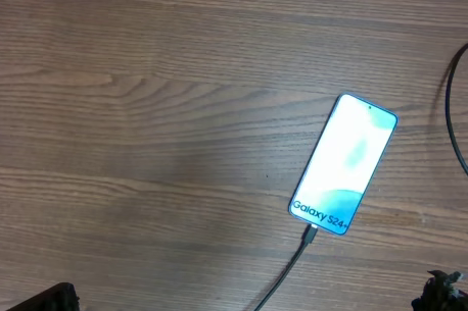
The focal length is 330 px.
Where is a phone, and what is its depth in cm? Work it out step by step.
Pixel: (356, 136)
Endpoints: (315, 224), (370, 103)
Apparent size = √((370 − 315)² + (224 − 103)²) = 133 px
Real size ≈ 15.7 cm
Distance = focal length × real size / apparent size = 330 × 15.7 / 133 = 39.0 cm
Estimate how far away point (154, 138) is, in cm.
39.8
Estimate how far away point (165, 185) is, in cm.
40.1
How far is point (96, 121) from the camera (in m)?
0.397
